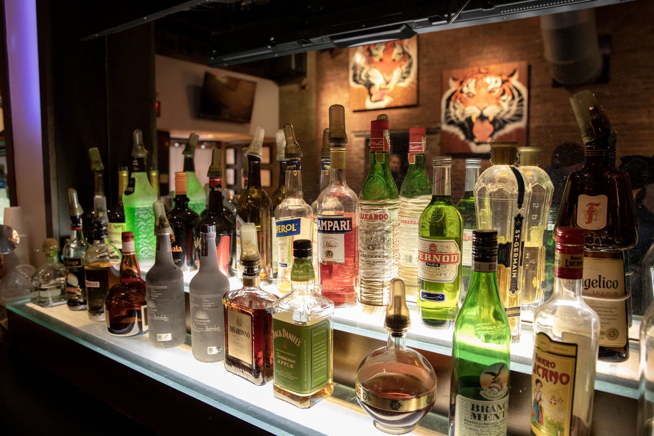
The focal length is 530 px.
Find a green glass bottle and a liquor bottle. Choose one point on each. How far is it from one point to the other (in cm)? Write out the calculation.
Green glass bottle: pixel (440, 251), depth ≈ 83.6 cm
Liquor bottle: pixel (601, 226), depth ≈ 74.0 cm
Gap in the image plane ≈ 20.9 cm
Depth gap = 83.6 - 74.0 = 9.6 cm
Total distance = √(gap in the image plane² + depth gap²) = √(20.9² + 9.6²) = 23.0 cm
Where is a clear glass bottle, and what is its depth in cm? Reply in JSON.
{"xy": [338, 222], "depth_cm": 94.6}
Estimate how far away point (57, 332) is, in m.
1.263
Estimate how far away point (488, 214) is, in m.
0.828
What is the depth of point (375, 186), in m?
0.935
